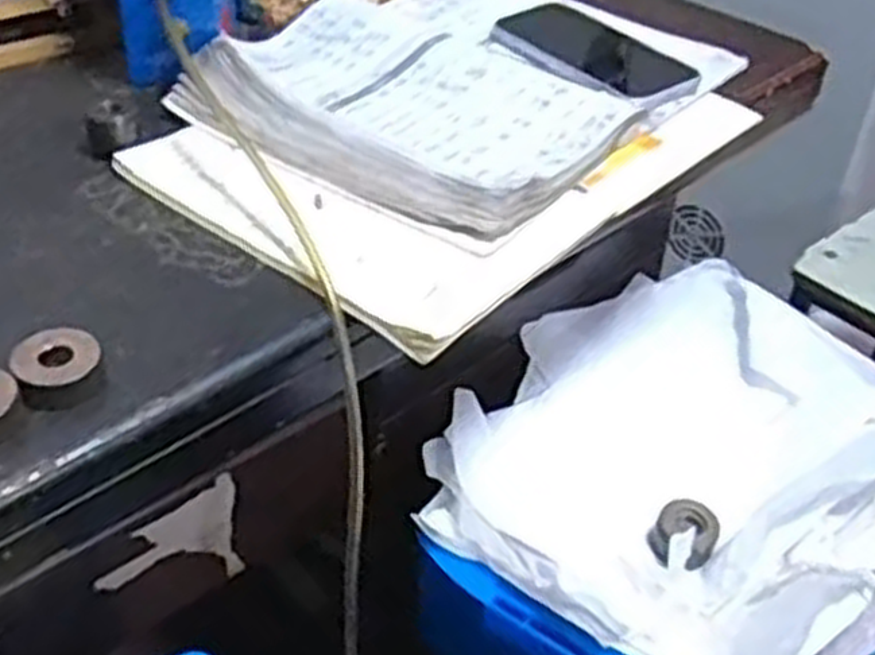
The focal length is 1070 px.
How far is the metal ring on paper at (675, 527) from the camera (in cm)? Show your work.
Edges: (646, 534), (720, 534)
Actual size parallel to the image plane ~ 5.1 cm
Apparent size = 720 - 646 = 74 px
Depth = focal length * actual size / apparent size = 1070 * 5.1 / 74 = 73.7 cm
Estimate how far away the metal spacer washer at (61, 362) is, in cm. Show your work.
Edges: (7, 365), (104, 365)
Actual size parallel to the image plane ~ 4.6 cm
Apparent size = 104 - 7 = 97 px
Depth = focal length * actual size / apparent size = 1070 * 4.6 / 97 = 50.7 cm
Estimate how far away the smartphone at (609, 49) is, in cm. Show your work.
Edges: (510, 14), (679, 98)
Actual size parallel to the image plane ~ 13.6 cm
Apparent size = sqrt((679 - 510)**2 + (98 - 14)**2) = 189 px
Depth = focal length * actual size / apparent size = 1070 * 13.6 / 189 = 77.0 cm
